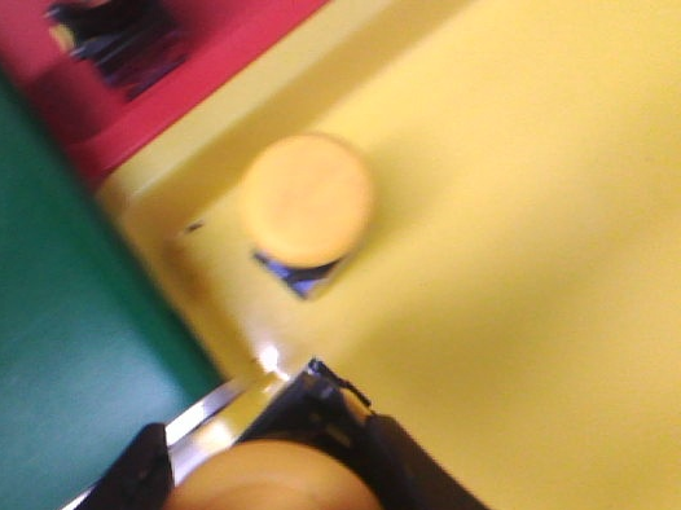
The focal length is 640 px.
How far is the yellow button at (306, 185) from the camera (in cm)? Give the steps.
Actual span ~ 3.9 cm
Edges: (306, 135), (306, 267)
Span in the image = 267 - 135 = 132 px
Distance from the camera = focal length * actual span / span in the image = 640 * 3.9 / 132 = 18.9 cm
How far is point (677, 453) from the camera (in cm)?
23.4
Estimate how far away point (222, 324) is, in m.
0.249
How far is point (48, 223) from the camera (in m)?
0.195
